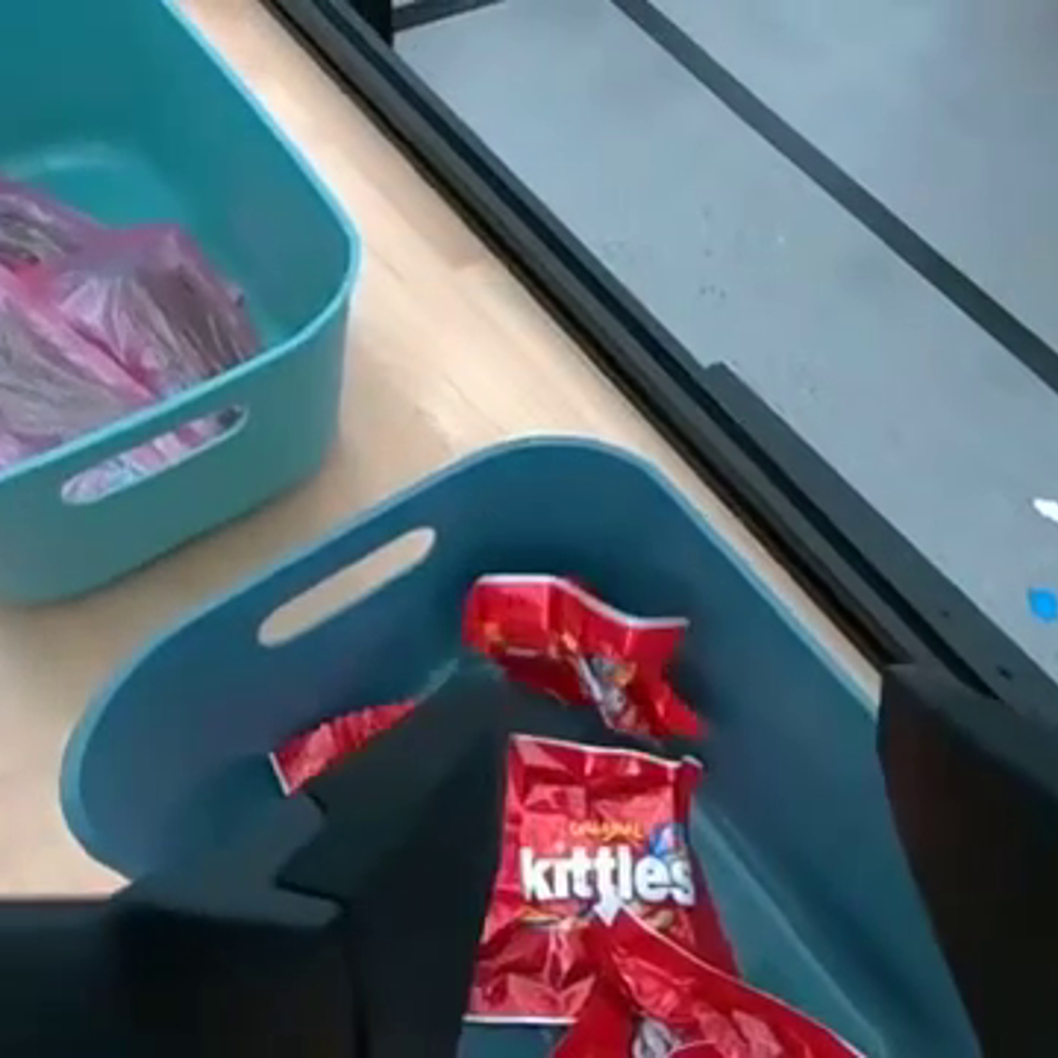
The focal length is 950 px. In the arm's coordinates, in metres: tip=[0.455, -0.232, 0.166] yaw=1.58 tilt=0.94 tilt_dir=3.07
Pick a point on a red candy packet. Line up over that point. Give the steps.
Red candy packet: pixel (586, 650)
Where the gripper would land: (592, 932)
Gap right in the image ~ -0.004 m
Gap up in the image ~ 0.067 m
Image right, in the arm's axes = (cos(yaw), sin(yaw)) = (cos(1.58), sin(1.58)) = (-0.009, 1.000)
Image up, in the arm's axes = (-sin(yaw), cos(yaw)) = (-1.000, -0.009)
Move = gap right * image right + gap up * image up = -0.004 * (-0.009, 1.000) + 0.067 * (-1.000, -0.009) = (-0.067, -0.005) m
Target = tip + move = (0.455, -0.232) + (-0.067, -0.005) = (0.388, -0.237) m
Length of the move = sqrt((-0.067)**2 + (-0.005)**2) = 0.067 m
Lined up to begin with (within 0.02 m)? 0.067 >= 0.02, so no
